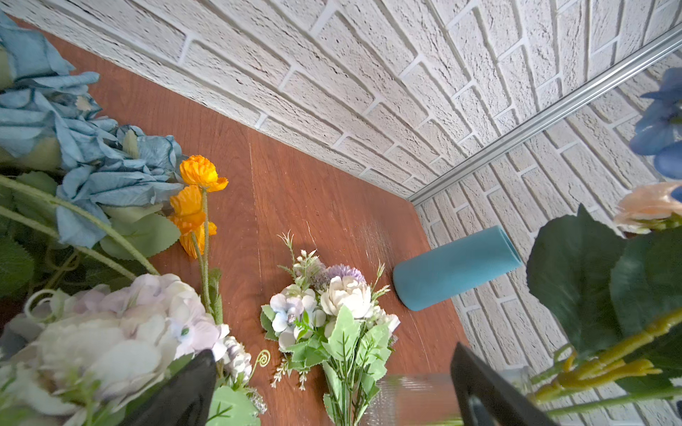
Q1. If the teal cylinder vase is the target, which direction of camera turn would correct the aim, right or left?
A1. Right.

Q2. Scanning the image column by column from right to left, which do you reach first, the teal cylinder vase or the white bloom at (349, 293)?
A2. The teal cylinder vase.

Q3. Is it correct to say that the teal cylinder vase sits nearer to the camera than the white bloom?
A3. No.

